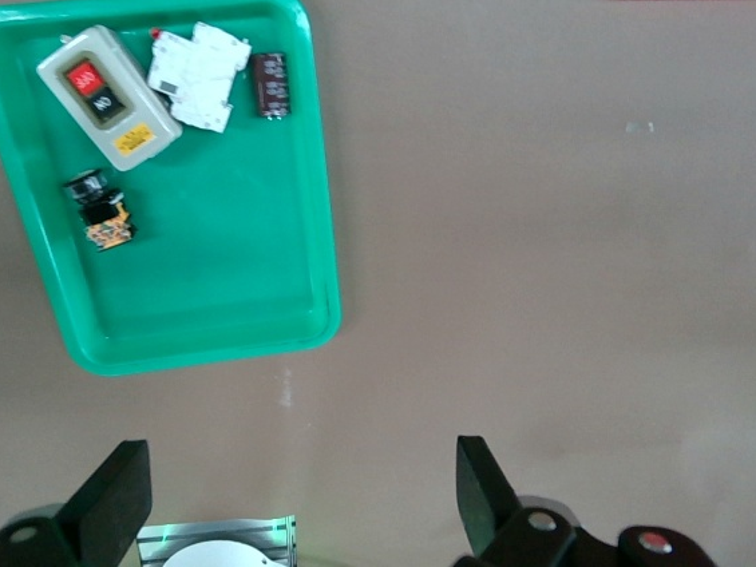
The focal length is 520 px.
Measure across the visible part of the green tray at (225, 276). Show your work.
True size: about 26.2 cm
Edges: (13, 196), (324, 158)
Size in the image = sqrt((324 - 13)^2 + (196 - 158)^2) = 313 px
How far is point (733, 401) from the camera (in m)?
0.661
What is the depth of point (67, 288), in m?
0.472
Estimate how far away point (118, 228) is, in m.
0.453
